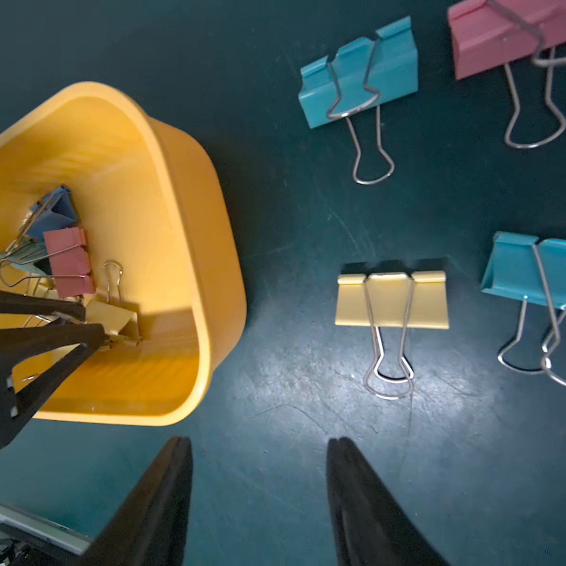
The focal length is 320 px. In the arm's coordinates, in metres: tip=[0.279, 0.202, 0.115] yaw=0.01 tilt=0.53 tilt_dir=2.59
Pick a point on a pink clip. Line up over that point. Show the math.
Pink clip: pixel (492, 42)
Spot straight below the gripper: (332, 336)
Offset right in the image ≈ 0.058 m
Offset up in the image ≈ 0.130 m
Image right, in the arm's axes = (cos(yaw), sin(yaw)) = (cos(0.01), sin(0.01)) = (1.000, 0.010)
Image up, in the arm's axes = (-sin(yaw), cos(yaw)) = (-0.010, 1.000)
Move = offset right * image right + offset up * image up = 0.058 * (1.000, 0.010) + 0.130 * (-0.010, 1.000) = (0.057, 0.131) m
Target = tip + move = (0.279, 0.202) + (0.057, 0.131) = (0.336, 0.333) m
Distance to move = sqrt(0.057^2 + 0.131^2) = 0.143 m
Lined up to begin with (within 0.02 m)? 0.143 >= 0.02, so no
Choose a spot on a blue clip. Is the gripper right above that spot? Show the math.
Blue clip: pixel (388, 57)
Spot straight below the gripper: (332, 336)
Offset right in the image ≈ 0.021 m
Offset up in the image ≈ 0.130 m
Image right, in the arm's axes = (cos(yaw), sin(yaw)) = (cos(0.01), sin(0.01)) = (1.000, 0.010)
Image up, in the arm's axes = (-sin(yaw), cos(yaw)) = (-0.010, 1.000)
Move = offset right * image right + offset up * image up = 0.021 * (1.000, 0.010) + 0.130 * (-0.010, 1.000) = (0.020, 0.130) m
Target = tip + move = (0.279, 0.202) + (0.020, 0.130) = (0.299, 0.332) m
Distance to move = sqrt(0.020^2 + 0.130^2) = 0.132 m
Lined up (within 0.02 m)? 0.132 >= 0.02, so no
